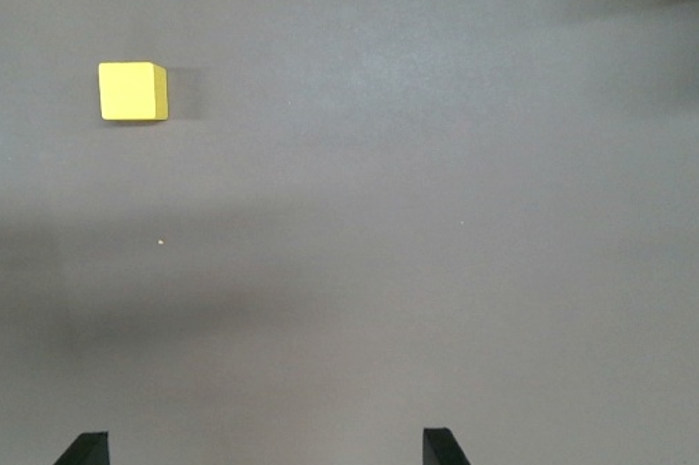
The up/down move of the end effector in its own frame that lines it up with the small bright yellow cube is 16.5 centimeters up.
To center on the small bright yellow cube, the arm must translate left.
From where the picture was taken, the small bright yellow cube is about 47.2 centimeters away.
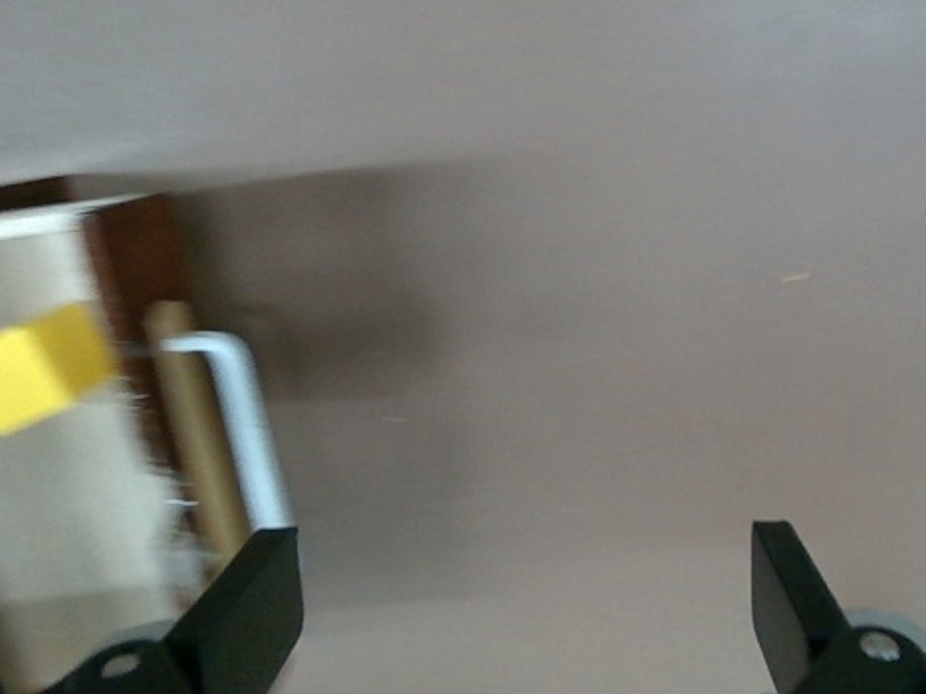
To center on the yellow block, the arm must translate left.
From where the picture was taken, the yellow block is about 38.8 centimeters away.
